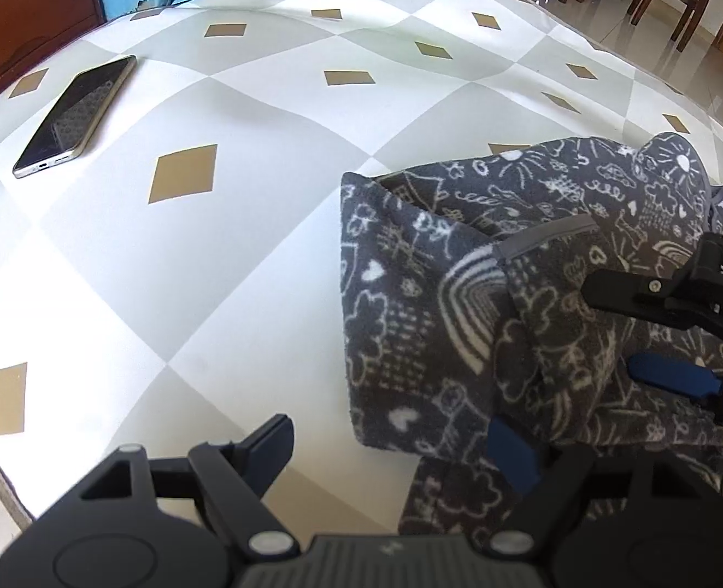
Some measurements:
Find the distance between point (671, 65) and the camera.
[A] 144.0 centimeters
[B] 253.2 centimeters
[C] 445.2 centimeters
[D] 782.9 centimeters

[A] 144.0 centimeters

Guess how far point (476, 409) is from the lens.
[A] 150.4 centimeters
[B] 16.1 centimeters
[C] 71.3 centimeters
[D] 33.8 centimeters

[B] 16.1 centimeters

Along the optical axis, what's the offset from point (345, 507) to point (338, 40)?
[A] 14.3 centimeters
[B] 23.3 centimeters

[B] 23.3 centimeters

